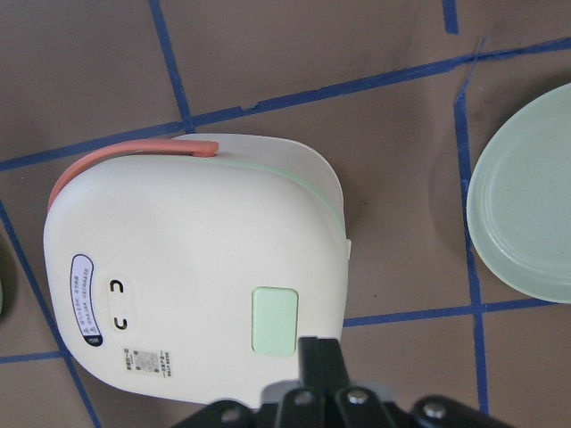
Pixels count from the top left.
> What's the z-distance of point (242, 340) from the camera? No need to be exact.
24 centimeters
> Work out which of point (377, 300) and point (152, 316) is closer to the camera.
point (152, 316)
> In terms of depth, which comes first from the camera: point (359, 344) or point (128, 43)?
point (128, 43)
